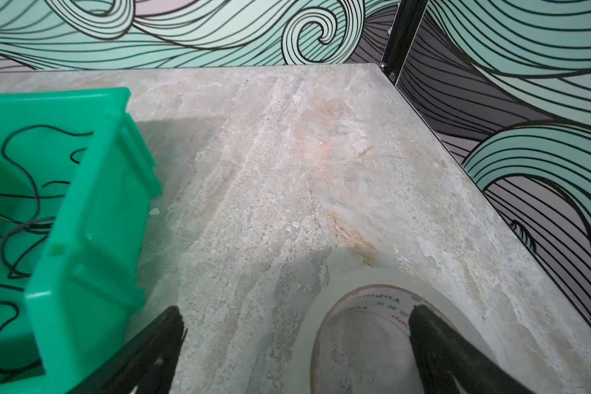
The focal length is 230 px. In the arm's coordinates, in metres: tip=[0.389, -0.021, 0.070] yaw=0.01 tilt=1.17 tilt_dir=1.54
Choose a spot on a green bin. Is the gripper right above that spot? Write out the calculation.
Green bin: pixel (74, 295)
Where the gripper would land: (284, 345)
Offset right in the picture ~ -0.091 m
Offset up in the picture ~ 0.008 m
Picture right, in the arm's axes = (cos(yaw), sin(yaw)) = (cos(0.01), sin(0.01)) = (1.000, 0.010)
Picture up, in the arm's axes = (-sin(yaw), cos(yaw)) = (-0.010, 1.000)
Move = offset right * picture right + offset up * picture up = -0.091 * (1.000, 0.010) + 0.008 * (-0.010, 1.000) = (-0.091, 0.007) m
Target = tip + move = (0.389, -0.021) + (-0.091, 0.007) = (0.298, -0.014) m
Distance to move = sqrt((-0.091)**2 + 0.007**2) = 0.091 m
Lined up (within 0.02 m)? 0.091 >= 0.02, so no
